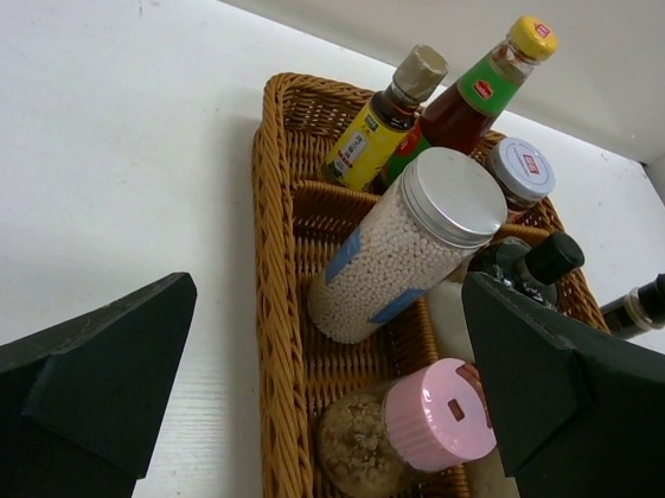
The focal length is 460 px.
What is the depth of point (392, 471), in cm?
25.8
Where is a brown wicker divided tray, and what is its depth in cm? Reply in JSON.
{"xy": [306, 216], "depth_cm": 35.8}
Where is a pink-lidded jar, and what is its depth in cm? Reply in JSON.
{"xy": [392, 433], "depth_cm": 22.4}
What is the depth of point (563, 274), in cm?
26.7
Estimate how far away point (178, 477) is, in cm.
25.2
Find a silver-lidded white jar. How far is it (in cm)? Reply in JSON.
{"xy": [442, 208], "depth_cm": 22.5}
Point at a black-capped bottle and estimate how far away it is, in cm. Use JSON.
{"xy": [664, 301], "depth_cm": 38.8}
